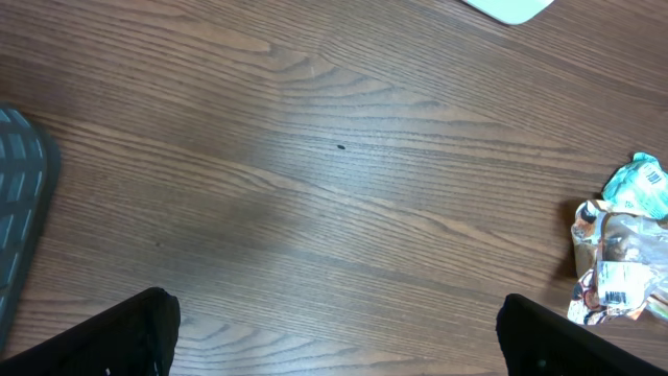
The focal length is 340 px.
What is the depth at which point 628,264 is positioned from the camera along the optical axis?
1.169 ft

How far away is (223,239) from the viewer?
0.339 m

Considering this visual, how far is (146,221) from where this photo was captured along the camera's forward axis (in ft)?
1.067

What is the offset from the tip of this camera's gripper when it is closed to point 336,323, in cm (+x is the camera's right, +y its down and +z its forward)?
(0.2, 11.1, 27.1)

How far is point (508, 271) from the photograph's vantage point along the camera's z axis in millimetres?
398

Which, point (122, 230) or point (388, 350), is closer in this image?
point (122, 230)

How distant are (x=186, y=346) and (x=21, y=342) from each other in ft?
0.481

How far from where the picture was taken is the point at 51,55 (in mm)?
301

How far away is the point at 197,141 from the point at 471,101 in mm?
292

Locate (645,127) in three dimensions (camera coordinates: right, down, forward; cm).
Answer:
(38.5, -7.6, 41.6)

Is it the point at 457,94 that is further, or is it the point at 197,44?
the point at 457,94

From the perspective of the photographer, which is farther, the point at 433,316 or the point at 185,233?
the point at 433,316

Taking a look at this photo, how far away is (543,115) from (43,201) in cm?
51.9

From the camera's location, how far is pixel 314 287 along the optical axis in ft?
1.178

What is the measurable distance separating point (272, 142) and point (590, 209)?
0.363 m

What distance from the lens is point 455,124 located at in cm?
37.2

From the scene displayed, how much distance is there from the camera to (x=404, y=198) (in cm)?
36.9

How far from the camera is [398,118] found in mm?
360

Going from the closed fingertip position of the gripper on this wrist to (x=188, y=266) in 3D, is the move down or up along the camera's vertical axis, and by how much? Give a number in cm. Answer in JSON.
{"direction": "down", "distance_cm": 4.3}

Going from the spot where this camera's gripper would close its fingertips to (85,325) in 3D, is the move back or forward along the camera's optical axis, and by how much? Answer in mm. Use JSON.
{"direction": "back", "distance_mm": 26}

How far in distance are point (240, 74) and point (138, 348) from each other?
0.294 metres

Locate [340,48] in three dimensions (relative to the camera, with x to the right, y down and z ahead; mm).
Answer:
(5, -143, 344)

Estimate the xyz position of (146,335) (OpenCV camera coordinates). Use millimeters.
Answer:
(-47, 37, 84)

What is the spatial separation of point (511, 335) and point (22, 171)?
12.77 inches

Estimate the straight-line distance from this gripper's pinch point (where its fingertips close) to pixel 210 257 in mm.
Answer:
275
